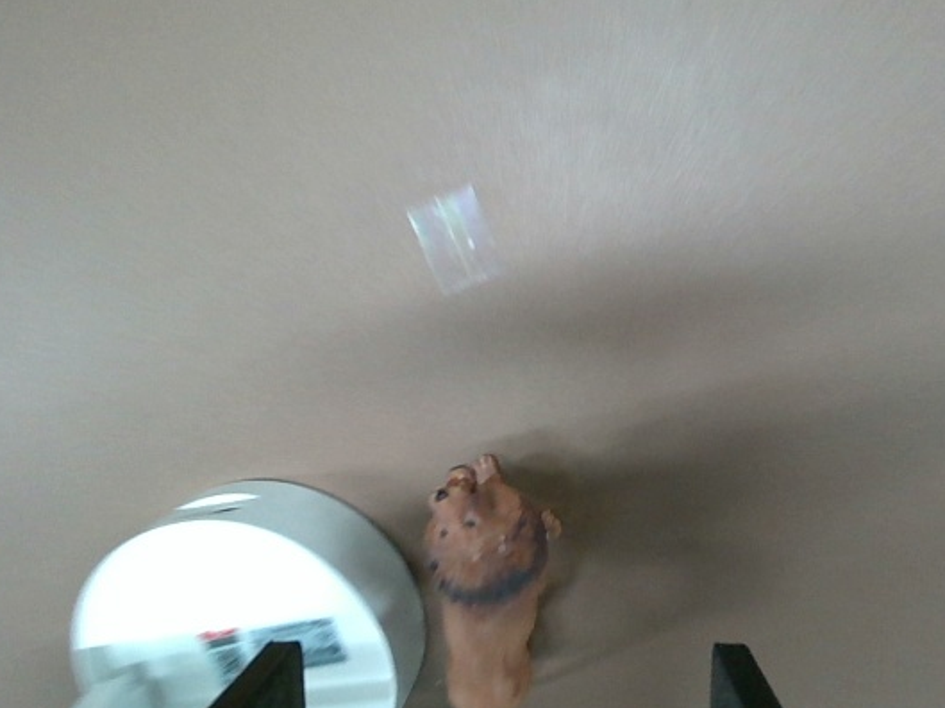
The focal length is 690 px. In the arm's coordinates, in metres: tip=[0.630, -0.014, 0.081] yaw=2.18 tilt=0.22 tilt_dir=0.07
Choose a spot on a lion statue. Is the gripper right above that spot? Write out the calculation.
Lion statue: at (490, 606)
Spot straight below the gripper: (528, 594)
Offset right in the image ≈ -0.009 m
Offset up in the image ≈ -0.001 m
Image right, in the arm's axes = (cos(yaw), sin(yaw)) = (cos(2.18), sin(2.18)) = (-0.572, 0.820)
Image up, in the arm's axes = (-sin(yaw), cos(yaw)) = (-0.820, -0.572)
Move = offset right × image right + offset up × image up = -0.009 × (-0.572, 0.820) + (-0.001) × (-0.820, -0.572) = (0.006, -0.007) m
New position = tip + move = (0.630, -0.014) + (0.006, -0.007) = (0.636, -0.021) m
Length of the move = √(0.006² + (-0.007)²) = 0.009 m
Lined up (within 0.02 m)? 0.009 < 0.02, so yes
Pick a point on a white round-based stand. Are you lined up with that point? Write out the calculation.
White round-based stand: at (247, 632)
Spot straight below the gripper: (528, 594)
Offset right in the image ≈ -0.106 m
Offset up in the image ≈ -0.040 m
Image right, in the arm's axes = (cos(yaw), sin(yaw)) = (cos(2.18), sin(2.18)) = (-0.572, 0.820)
Image up, in the arm's axes = (-sin(yaw), cos(yaw)) = (-0.820, -0.572)
Move = offset right × image right + offset up × image up = -0.106 × (-0.572, 0.820) + (-0.040) × (-0.820, -0.572) = (0.093, -0.064) m
New position = tip + move = (0.630, -0.014) + (0.093, -0.064) = (0.723, -0.078) m
Length of the move = √(0.093² + (-0.064)²) = 0.113 m
Lined up (within 0.02 m)? 0.113 ≥ 0.02, so no
